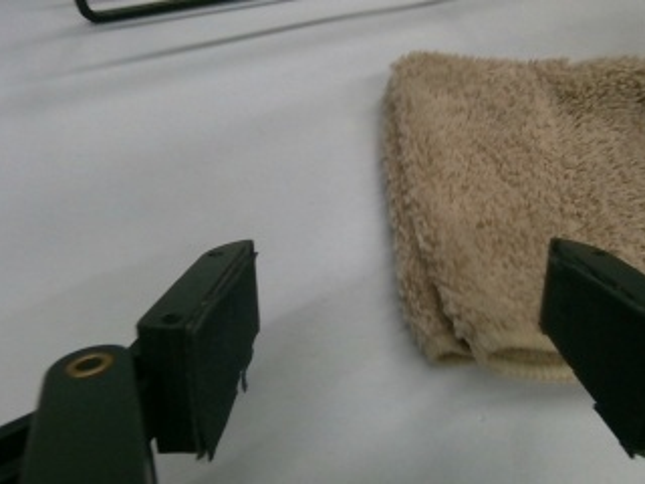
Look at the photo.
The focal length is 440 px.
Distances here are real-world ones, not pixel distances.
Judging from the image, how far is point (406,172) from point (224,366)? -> about 0.103 meters
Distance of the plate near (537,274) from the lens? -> not in frame
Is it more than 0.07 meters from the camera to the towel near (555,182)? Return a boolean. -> true
